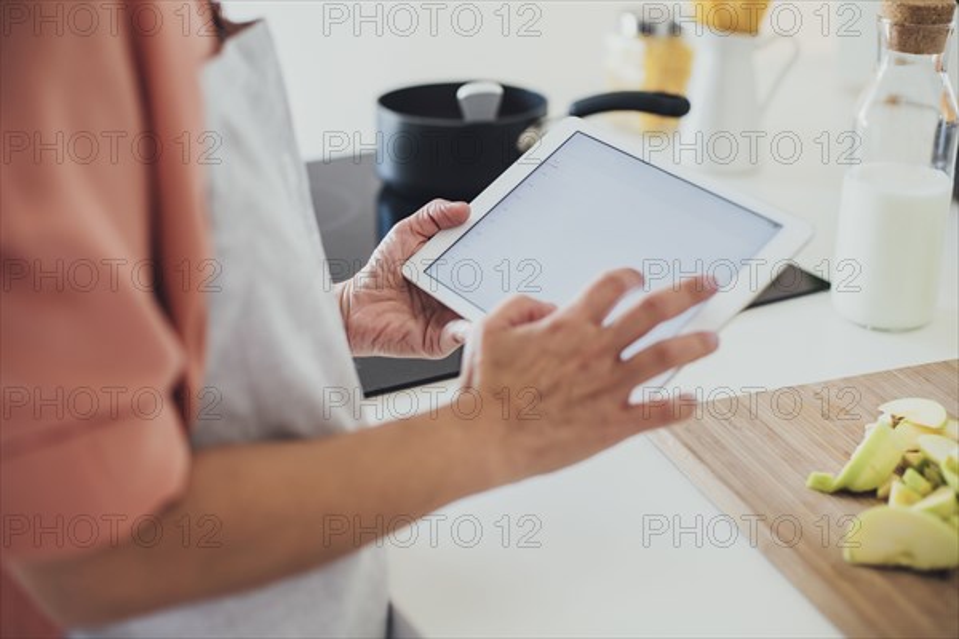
The estimated length of the white tablet at (603,234) is 23.7 centimetres.
The true width of the apple slice at (863,464) is 2.5 centimetres.
distance from the apple slice at (863,464) to the white tablet at (603,234) is roughly 21.0 centimetres
The width across the white tablet at (603,234) works out to 14.0 centimetres.
In this image, the depth of the white tablet at (603,234) is roughly 108.1 centimetres.
